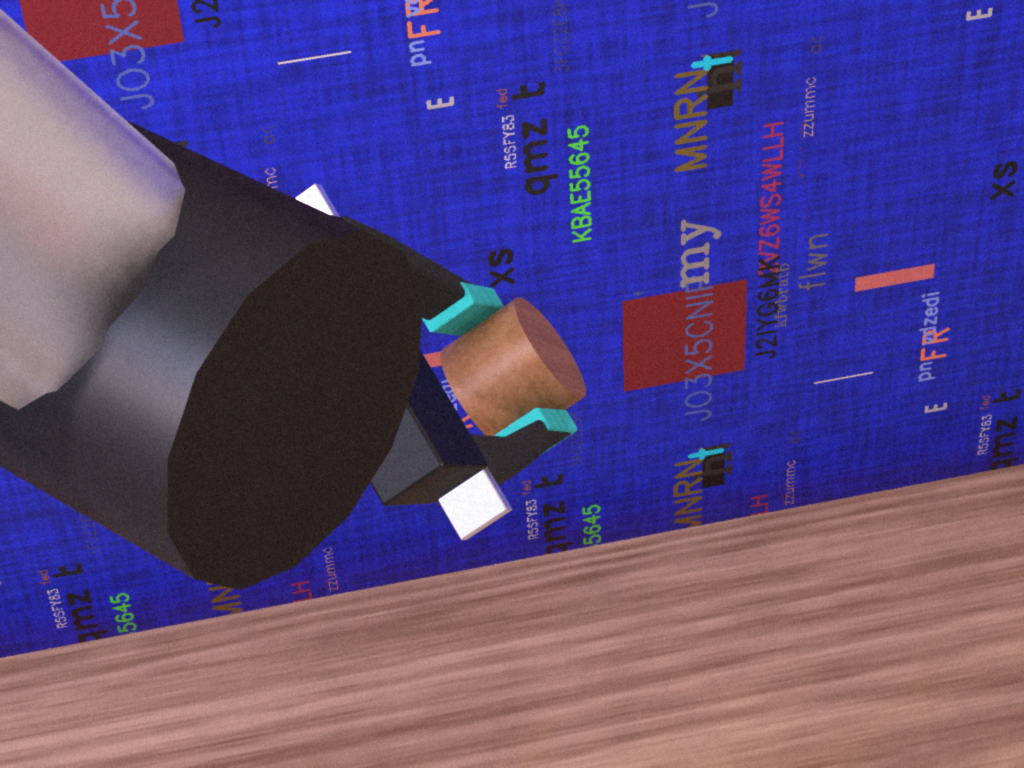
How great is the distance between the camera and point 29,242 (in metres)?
0.540

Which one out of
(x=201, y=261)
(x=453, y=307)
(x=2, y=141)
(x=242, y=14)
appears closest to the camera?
(x=2, y=141)

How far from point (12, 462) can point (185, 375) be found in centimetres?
8.0

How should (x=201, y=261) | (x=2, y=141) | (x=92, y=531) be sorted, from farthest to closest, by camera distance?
(x=92, y=531) → (x=201, y=261) → (x=2, y=141)

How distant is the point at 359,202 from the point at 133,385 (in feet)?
1.763

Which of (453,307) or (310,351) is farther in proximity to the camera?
(453,307)

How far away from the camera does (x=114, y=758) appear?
1.163 m

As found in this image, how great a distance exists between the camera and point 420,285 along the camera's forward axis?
84.8cm

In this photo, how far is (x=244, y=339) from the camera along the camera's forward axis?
1.846ft

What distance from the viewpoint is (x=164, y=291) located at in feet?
1.852

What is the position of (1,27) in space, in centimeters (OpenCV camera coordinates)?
(-11.8, -8.3, 53.5)

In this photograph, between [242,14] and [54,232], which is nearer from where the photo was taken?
[54,232]

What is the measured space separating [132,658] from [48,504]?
0.312 feet

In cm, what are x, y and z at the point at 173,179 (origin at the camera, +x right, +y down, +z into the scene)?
(-8.6, -5.2, 58.3)

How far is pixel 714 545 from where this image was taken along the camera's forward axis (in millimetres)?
1248

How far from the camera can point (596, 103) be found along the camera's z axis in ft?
3.547

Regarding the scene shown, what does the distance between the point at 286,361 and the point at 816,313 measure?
65.9 cm

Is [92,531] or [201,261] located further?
[92,531]

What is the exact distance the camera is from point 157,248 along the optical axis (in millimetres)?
570

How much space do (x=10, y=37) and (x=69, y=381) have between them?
3.45 inches

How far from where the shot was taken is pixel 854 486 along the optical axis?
130.2 cm

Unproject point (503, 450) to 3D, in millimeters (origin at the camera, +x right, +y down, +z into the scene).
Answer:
(-3, 23, 793)

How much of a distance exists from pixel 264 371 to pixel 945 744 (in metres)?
0.659
